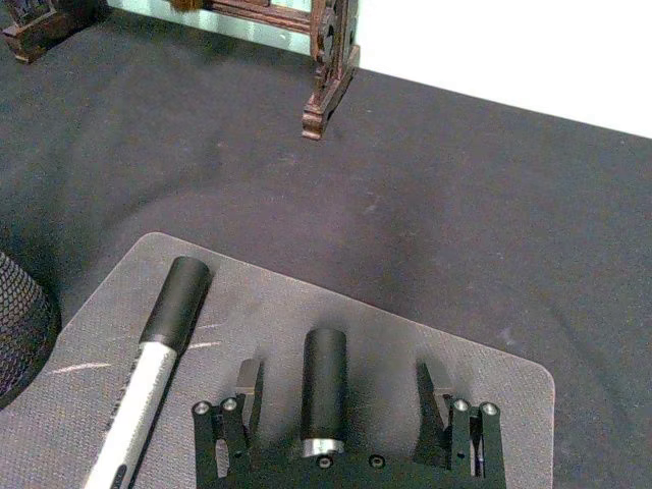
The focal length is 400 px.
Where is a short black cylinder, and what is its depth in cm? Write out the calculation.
Pixel: (324, 382)
Edge pixels: (301, 392), (345, 393)
Size in the image = sqrt((345 - 301)^2 + (393 - 392)^2) = 44 px
Real size: about 1.8 cm
Distance from the camera = focal length * real size / size in the image = 400 * 1.8 / 44 = 16.4 cm
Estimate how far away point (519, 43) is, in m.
0.281
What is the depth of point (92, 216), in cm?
23.8
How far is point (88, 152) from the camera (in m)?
0.270
